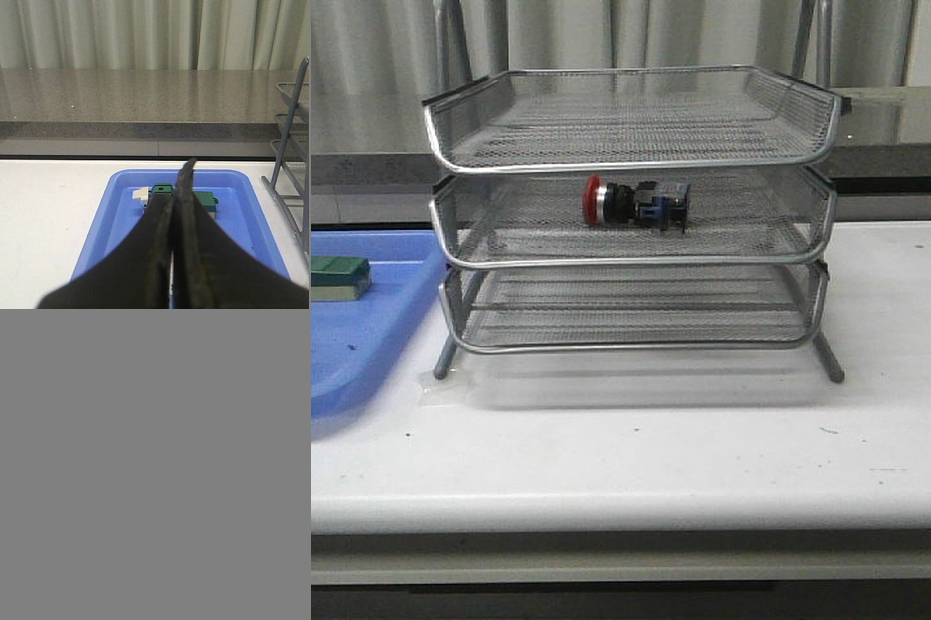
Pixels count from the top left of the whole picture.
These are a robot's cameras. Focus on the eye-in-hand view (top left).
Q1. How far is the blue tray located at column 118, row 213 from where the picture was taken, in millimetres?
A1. 552 millimetres

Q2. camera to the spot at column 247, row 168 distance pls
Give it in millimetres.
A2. 685 millimetres

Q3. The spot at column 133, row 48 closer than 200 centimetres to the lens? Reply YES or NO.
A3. YES

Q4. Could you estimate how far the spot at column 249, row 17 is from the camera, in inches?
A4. 43.6 inches

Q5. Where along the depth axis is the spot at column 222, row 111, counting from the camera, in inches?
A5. 29.8 inches

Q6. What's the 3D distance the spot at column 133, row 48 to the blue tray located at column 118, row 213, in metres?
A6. 0.838 metres

